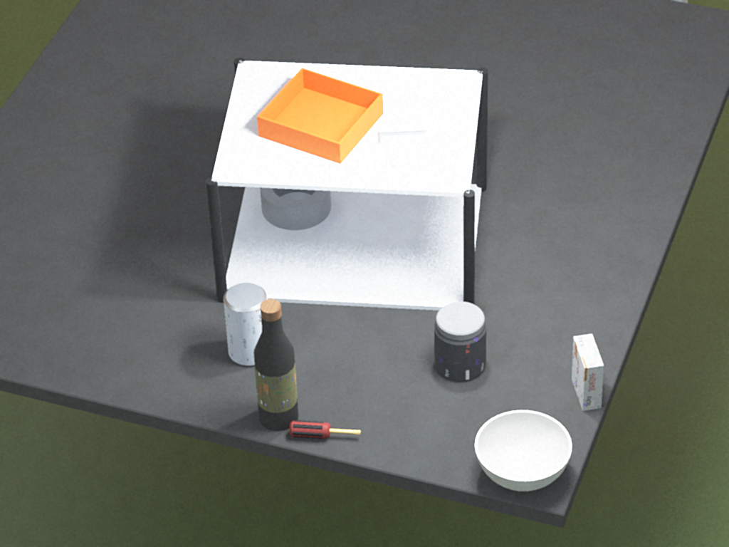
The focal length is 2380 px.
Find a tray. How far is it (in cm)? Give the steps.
Location: (320, 115)
Edge pixels: (272, 99), (368, 131)
Span in the image = sqrt((368 - 272)^2 + (131 - 99)^2) = 101 px
Physical span ≈ 16.0 cm
Depth = focal length * physical span / span in the image = 2380 * 16.0 / 101 = 377.0 cm
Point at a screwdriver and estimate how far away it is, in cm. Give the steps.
Location: (315, 429)
Edge pixels: (289, 428), (360, 432)
Span in the image = sqrt((360 - 289)^2 + (432 - 428)^2) = 71 px
Physical span ≈ 10.5 cm
Depth = focal length * physical span / span in the image = 2380 * 10.5 / 71 = 352.0 cm
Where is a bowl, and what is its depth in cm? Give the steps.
Location: (523, 449)
Edge pixels: (477, 435), (566, 464)
Span in the image = sqrt((566 - 477)^2 + (464 - 435)^2) = 94 px
Physical span ≈ 13.7 cm
Depth = focal length * physical span / span in the image = 2380 * 13.7 / 94 = 346.9 cm
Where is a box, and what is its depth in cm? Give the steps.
Location: (587, 372)
Edge pixels: (587, 335), (587, 409)
Span in the image = 409 - 335 = 74 px
Physical span ≈ 11.3 cm
Depth = focal length * physical span / span in the image = 2380 * 11.3 / 74 = 363.4 cm
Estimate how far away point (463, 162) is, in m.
3.637
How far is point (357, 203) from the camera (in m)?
3.938
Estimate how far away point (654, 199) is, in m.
3.937
